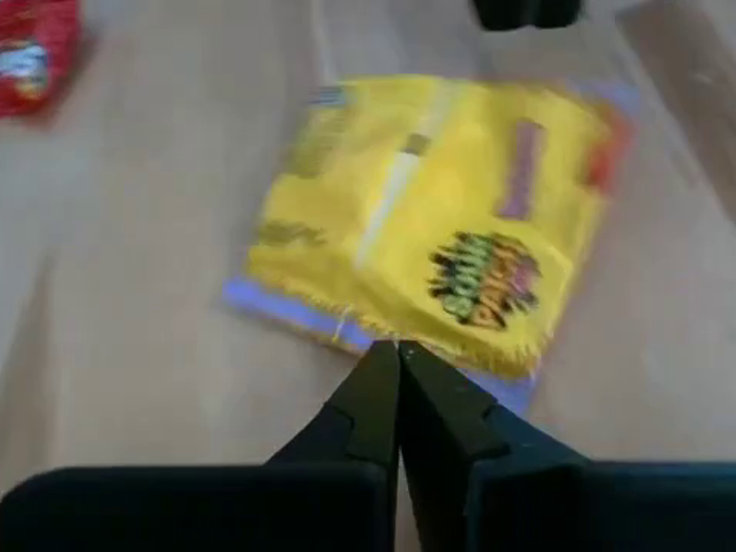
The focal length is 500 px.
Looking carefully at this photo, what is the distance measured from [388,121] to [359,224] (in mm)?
31

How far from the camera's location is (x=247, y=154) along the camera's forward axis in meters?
0.160

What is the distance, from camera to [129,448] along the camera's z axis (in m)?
0.129

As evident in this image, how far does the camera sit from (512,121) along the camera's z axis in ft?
0.399

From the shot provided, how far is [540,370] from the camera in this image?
0.109 metres

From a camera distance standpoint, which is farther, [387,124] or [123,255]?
[123,255]

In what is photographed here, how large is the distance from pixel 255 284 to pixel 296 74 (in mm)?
79

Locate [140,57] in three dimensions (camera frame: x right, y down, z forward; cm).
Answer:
(-9.4, -9.0, 20.0)

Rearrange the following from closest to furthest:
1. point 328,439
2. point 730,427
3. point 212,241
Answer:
point 328,439 < point 730,427 < point 212,241

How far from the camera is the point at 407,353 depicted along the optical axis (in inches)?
3.82

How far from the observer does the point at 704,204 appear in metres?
0.113

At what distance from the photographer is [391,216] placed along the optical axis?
120mm

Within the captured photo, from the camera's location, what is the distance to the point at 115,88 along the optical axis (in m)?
0.197

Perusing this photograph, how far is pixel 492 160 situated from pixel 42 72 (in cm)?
19.1

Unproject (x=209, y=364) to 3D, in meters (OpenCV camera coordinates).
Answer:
(-0.043, 0.024, 0.133)

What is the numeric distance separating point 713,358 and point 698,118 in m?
0.059

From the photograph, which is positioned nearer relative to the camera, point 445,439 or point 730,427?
point 445,439

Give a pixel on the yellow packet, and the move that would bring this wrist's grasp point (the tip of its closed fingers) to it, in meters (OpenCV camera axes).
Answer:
(437, 215), offset (0.009, -0.033, 0.010)
